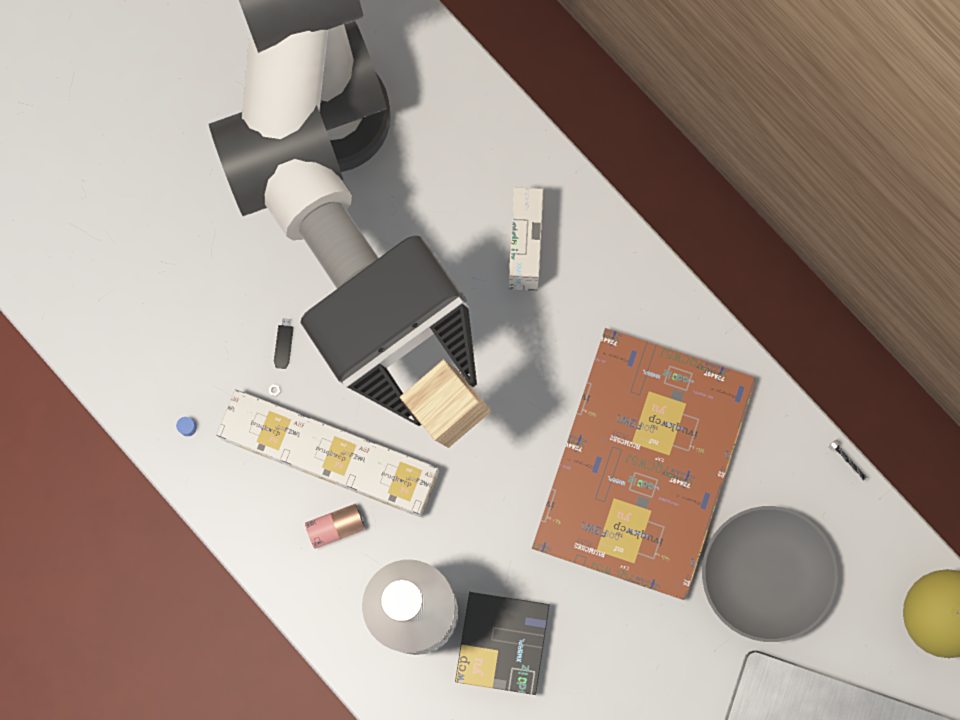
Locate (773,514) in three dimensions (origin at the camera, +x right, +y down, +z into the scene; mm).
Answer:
(268, 141, 1792)

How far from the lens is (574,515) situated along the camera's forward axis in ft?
5.878

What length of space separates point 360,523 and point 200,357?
22.0 centimetres

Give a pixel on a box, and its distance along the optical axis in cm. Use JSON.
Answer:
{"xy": [327, 453], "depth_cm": 178.1}

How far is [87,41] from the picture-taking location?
188.5 cm

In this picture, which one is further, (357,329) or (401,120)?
(401,120)

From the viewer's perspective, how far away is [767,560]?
1.798 meters

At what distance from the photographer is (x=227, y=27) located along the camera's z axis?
1887mm

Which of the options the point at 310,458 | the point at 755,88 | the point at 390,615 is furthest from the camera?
the point at 755,88

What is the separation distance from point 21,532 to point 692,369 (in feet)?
3.388

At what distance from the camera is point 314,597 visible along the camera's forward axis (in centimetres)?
180.0

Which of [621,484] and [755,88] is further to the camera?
[755,88]

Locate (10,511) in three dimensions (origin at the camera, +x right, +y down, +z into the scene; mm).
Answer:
(-590, 191, 2470)

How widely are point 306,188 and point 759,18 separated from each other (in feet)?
2.028

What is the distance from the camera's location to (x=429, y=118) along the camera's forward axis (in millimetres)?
1871

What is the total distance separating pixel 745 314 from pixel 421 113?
766mm

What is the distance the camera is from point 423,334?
159.7 cm

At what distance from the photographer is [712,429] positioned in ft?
5.916
